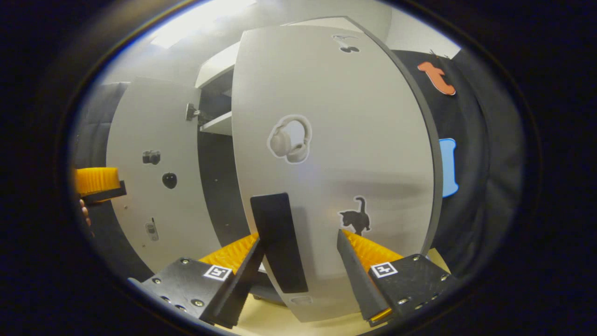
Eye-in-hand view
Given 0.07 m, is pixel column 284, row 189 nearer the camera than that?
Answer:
No
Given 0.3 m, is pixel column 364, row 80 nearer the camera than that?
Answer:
Yes
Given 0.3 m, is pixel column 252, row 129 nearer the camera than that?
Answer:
Yes
